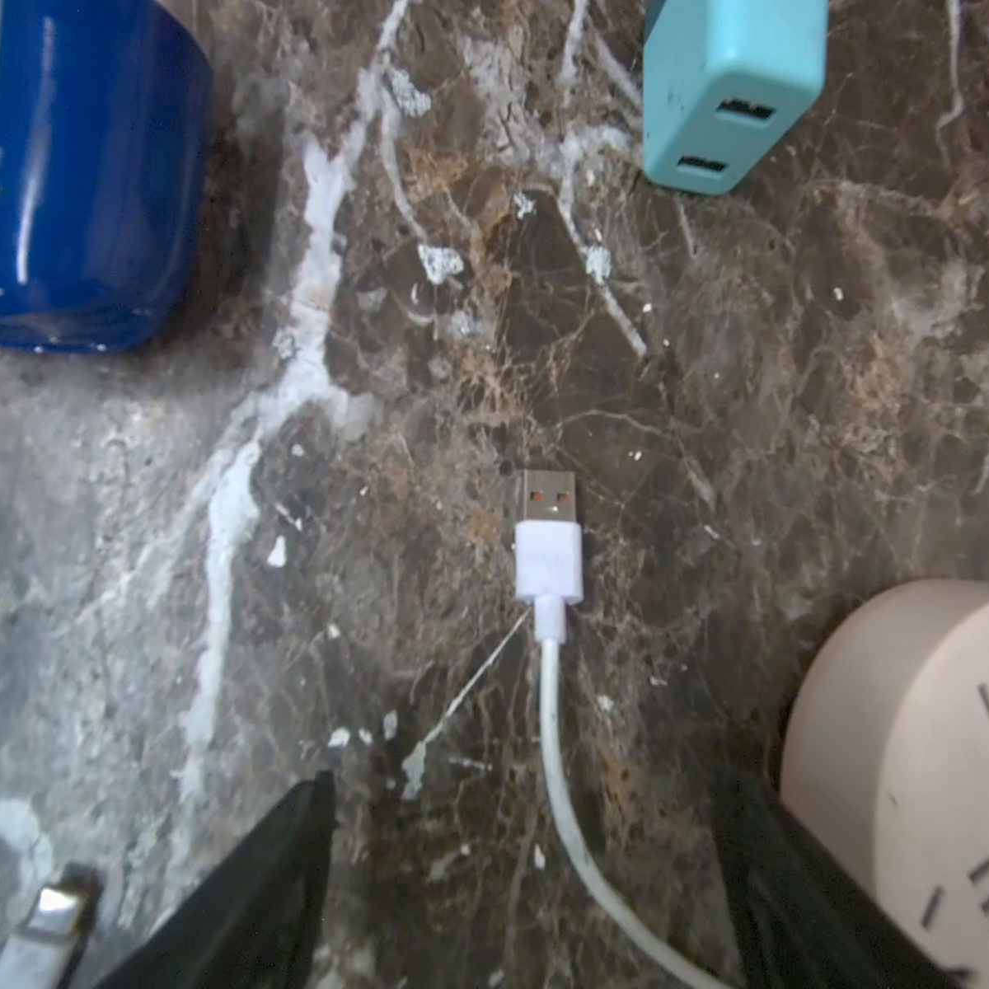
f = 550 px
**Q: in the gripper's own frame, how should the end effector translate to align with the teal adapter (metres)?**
0.040 m to the right and 0.111 m up, then it's aligned.

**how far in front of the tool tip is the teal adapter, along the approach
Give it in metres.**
About 0.069 m along the axis.

